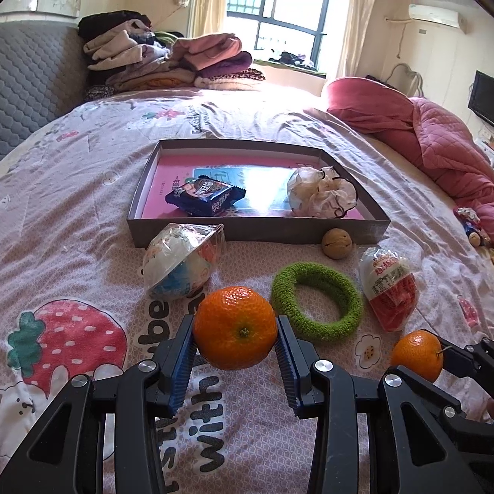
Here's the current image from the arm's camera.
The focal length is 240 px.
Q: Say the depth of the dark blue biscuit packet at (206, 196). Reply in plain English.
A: The depth of the dark blue biscuit packet at (206, 196) is 23.5 cm.
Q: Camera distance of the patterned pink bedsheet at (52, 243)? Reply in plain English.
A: The scene depth at the patterned pink bedsheet at (52, 243) is 20.1 cm.
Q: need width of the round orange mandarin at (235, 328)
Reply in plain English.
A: Edge to edge, the round orange mandarin at (235, 328) spans 3.7 cm.
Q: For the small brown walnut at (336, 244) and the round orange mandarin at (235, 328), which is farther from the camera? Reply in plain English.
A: Checking the small brown walnut at (336, 244) against the round orange mandarin at (235, 328), the farther from the camera turns out to be the small brown walnut.
